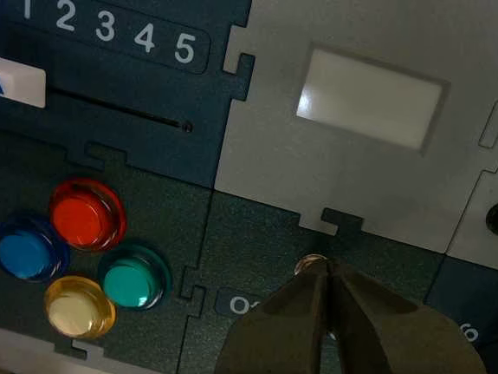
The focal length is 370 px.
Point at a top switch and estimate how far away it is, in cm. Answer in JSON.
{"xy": [10, 80], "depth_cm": 12.3}
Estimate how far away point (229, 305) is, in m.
0.16
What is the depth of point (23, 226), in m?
0.15
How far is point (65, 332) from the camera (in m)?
0.16
